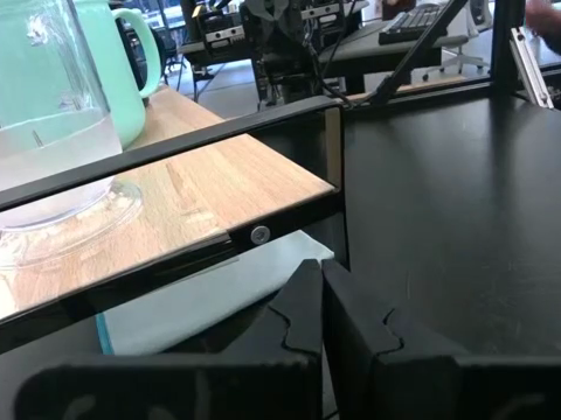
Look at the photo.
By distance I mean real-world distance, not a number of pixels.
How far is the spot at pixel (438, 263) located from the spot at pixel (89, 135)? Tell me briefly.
Just about 10.6 in.

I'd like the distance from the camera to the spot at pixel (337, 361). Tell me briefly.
3.3 in, roughly.

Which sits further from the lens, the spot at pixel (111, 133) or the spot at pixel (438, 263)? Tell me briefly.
Farther: the spot at pixel (438, 263)

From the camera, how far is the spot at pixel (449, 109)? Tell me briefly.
Roughly 24.3 in from the viewpoint.

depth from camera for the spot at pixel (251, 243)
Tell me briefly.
It's roughly 5.4 in from the lens.

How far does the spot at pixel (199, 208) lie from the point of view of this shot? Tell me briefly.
Roughly 5.8 in from the viewpoint.

